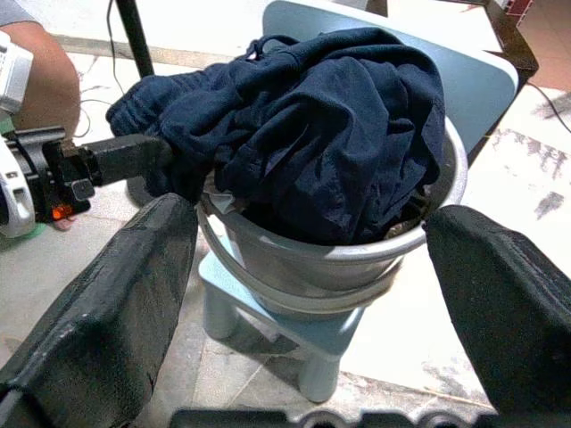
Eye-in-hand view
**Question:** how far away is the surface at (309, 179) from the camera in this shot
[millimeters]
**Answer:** 309 mm

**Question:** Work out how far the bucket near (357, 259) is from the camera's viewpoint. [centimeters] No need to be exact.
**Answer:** 34 cm

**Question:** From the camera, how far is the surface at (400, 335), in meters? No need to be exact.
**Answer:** 0.90 m

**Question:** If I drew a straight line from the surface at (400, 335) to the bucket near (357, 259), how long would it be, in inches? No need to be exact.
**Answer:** 26 in

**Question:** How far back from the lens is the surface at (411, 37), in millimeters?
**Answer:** 499 mm

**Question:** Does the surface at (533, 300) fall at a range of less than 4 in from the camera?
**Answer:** yep

